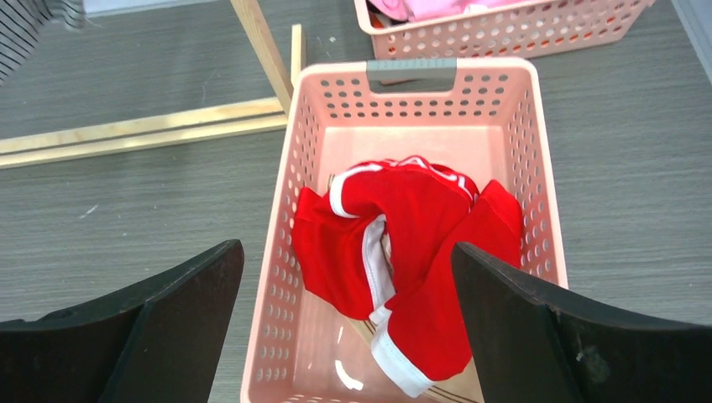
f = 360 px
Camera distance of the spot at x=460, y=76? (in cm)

Approximately 32.5 centimetres.

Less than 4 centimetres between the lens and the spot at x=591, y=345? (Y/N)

N.

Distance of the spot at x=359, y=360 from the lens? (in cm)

Approximately 31.1 centimetres.

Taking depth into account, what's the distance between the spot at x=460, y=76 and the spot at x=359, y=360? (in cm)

Approximately 26.5 centimetres.

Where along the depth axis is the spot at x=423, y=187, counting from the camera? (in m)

Approximately 0.262 metres.

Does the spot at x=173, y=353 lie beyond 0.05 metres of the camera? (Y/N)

Y.

